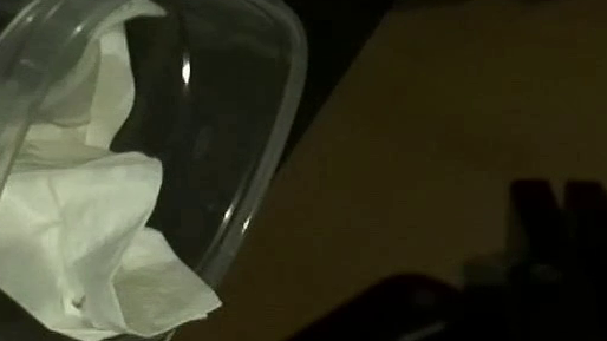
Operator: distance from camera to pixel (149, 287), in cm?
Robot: It's about 36.0 centimeters away.
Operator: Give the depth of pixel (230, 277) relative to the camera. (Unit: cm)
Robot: It's about 59.3 centimeters away.
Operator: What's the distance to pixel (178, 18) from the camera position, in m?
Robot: I'd estimate 0.362 meters.
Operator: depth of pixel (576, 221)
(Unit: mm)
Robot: Roughly 144 millimeters from the viewpoint.
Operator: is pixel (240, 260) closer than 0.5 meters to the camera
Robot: no
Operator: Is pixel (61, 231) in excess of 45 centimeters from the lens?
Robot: no
